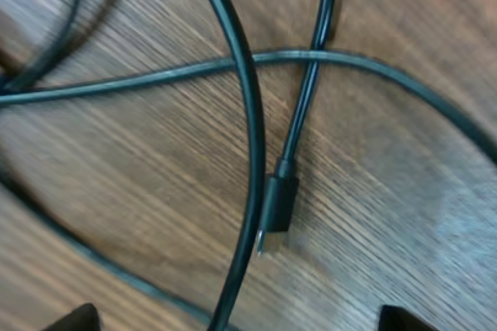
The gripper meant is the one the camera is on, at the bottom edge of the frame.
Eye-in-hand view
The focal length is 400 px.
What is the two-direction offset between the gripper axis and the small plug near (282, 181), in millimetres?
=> It's 10 millimetres right and 24 millimetres up in the gripper's frame.
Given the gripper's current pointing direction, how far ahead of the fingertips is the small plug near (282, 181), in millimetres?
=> Around 29 millimetres forward.
